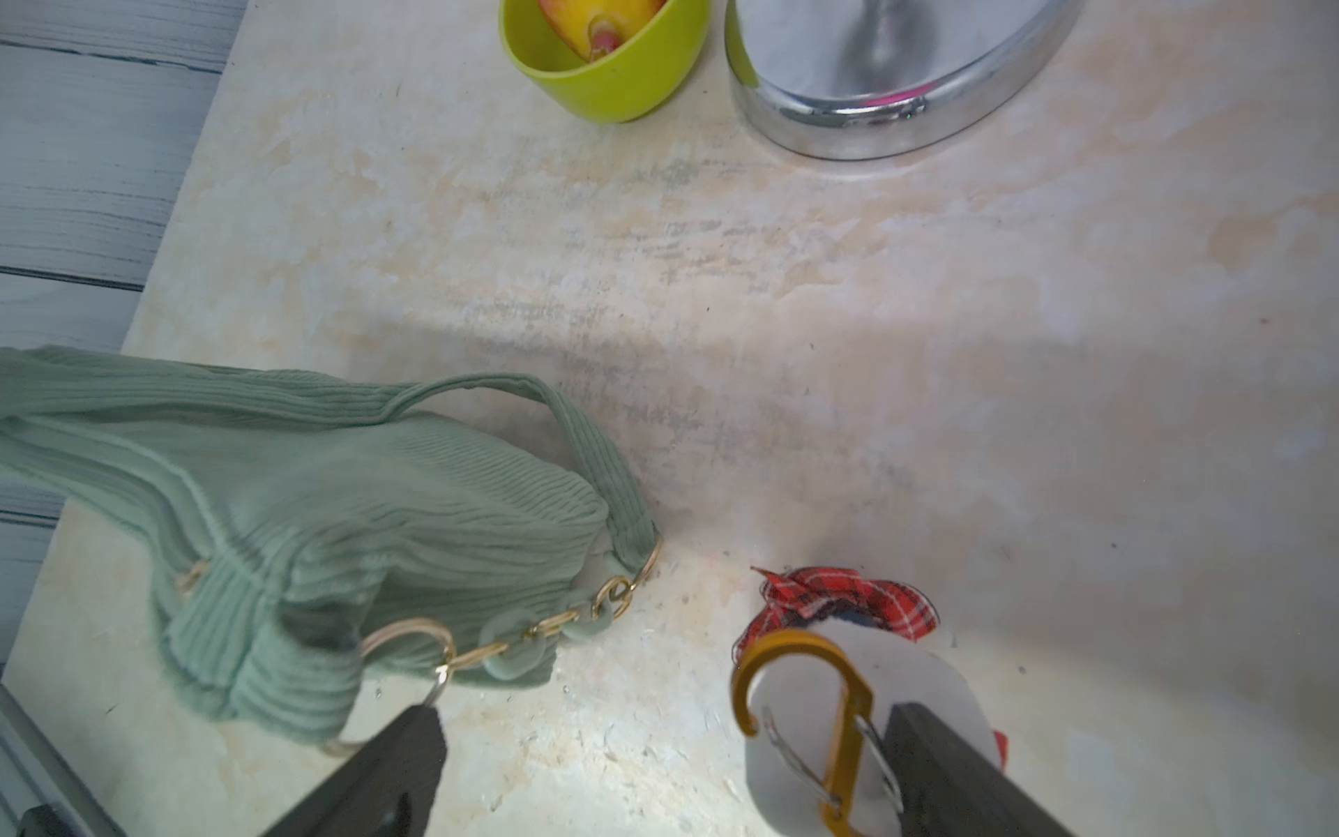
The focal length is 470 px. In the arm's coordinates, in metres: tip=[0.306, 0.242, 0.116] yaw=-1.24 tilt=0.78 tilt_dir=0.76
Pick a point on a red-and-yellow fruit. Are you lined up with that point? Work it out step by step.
Red-and-yellow fruit: pixel (593, 27)
Spot straight below the gripper: (762, 635)
Gap right in the image ~ -0.057 m
Gap up in the image ~ 0.247 m
Image right, in the arm's axes = (cos(yaw), sin(yaw)) = (cos(-1.24), sin(-1.24)) = (0.325, -0.946)
Image up, in the arm's axes = (-sin(yaw), cos(yaw)) = (0.946, 0.325)
Move = gap right * image right + gap up * image up = -0.057 * (0.325, -0.946) + 0.247 * (0.946, 0.325) = (0.215, 0.134) m
New position = tip + move = (0.306, 0.242) + (0.215, 0.134) = (0.521, 0.376) m
Distance to move = sqrt(0.215**2 + 0.134**2) = 0.253 m
Lined up (within 0.02 m)? 0.253 >= 0.02, so no
